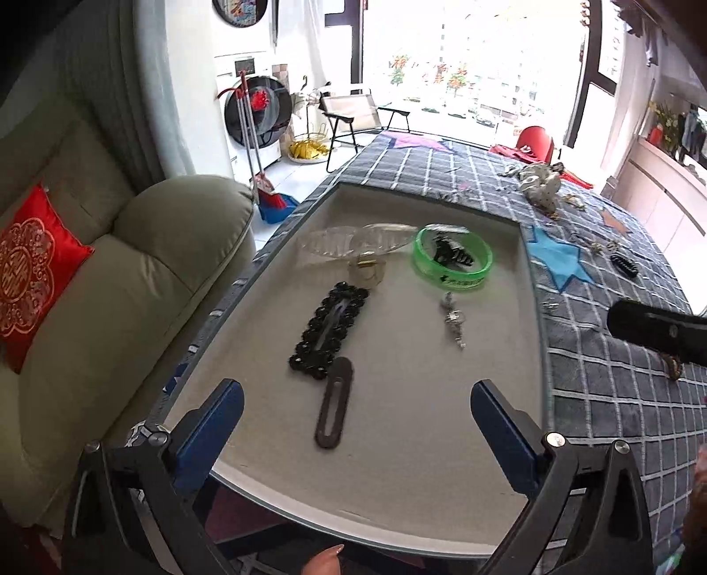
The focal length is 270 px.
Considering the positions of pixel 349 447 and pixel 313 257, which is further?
pixel 313 257

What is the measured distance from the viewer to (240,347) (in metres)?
0.180

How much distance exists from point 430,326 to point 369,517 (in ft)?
0.450

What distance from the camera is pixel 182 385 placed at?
0.439 feet

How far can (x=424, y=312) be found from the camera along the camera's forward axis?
205 millimetres

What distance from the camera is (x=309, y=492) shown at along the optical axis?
124 mm

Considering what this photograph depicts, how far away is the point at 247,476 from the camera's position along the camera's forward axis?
127 millimetres

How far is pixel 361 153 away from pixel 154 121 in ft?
2.070

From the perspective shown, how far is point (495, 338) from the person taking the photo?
19.0 centimetres

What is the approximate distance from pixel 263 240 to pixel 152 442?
121.4 cm

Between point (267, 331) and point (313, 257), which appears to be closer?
point (267, 331)

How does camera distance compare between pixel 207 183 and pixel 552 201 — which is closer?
pixel 552 201

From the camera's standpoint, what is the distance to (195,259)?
15.94 inches

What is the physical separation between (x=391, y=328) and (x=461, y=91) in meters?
2.187

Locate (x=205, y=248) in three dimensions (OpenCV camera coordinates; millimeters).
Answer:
(-262, -94, 415)

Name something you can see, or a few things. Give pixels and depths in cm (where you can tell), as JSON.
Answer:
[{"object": "dark brown slotted hair clip", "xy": [334, 405], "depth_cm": 15.9}, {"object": "black beaded rectangular hair clip", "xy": [329, 332], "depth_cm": 18.6}, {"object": "pale felt floor", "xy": [501, 317], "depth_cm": 20.3}, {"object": "translucent green bangle", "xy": [453, 259]}]

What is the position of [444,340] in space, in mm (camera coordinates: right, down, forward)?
(64, 27, 190)

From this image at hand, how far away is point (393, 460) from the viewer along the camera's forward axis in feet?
0.451
